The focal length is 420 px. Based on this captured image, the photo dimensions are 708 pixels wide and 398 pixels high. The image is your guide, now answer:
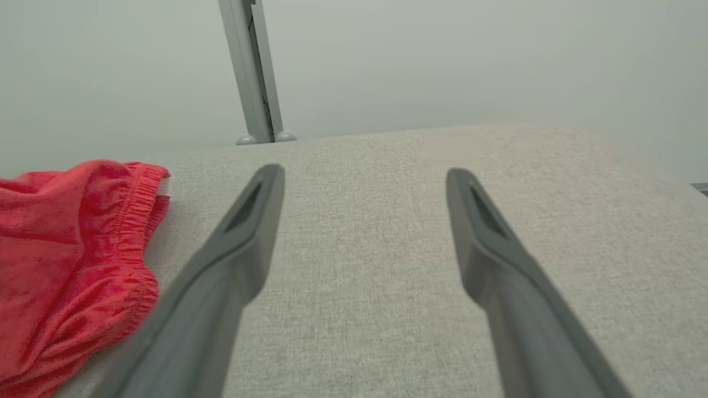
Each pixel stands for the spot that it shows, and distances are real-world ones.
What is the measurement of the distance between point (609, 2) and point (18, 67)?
3.174 feet

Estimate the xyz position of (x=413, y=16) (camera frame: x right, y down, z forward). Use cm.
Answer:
(9.6, -29.2, 62.7)

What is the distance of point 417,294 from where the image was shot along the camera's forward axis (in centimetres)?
24.9

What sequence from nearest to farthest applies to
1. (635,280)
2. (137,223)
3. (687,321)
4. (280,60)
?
(687,321) → (635,280) → (137,223) → (280,60)

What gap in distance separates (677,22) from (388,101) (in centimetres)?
50.1

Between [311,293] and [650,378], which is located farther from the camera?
[311,293]

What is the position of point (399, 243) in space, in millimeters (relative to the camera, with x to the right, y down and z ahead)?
(32, 30, 287)

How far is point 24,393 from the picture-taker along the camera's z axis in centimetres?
20.0

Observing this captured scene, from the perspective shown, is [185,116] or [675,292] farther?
[185,116]

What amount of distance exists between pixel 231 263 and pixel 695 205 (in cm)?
36.5

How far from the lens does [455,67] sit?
674 mm

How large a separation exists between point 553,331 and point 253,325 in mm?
200

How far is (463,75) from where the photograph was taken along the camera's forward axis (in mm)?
681

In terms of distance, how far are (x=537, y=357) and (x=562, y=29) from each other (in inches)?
28.36

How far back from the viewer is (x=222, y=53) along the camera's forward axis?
0.66 meters

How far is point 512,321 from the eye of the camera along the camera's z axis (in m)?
0.07

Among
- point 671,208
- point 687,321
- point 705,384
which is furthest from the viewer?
point 671,208

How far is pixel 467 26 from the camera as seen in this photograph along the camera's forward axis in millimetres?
635

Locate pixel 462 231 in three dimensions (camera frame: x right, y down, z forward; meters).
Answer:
(0.024, 0.007, 0.092)

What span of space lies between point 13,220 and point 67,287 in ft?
0.15

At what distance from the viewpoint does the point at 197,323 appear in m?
0.07

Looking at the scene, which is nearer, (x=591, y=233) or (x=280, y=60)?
(x=591, y=233)

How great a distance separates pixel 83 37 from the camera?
63.5 centimetres
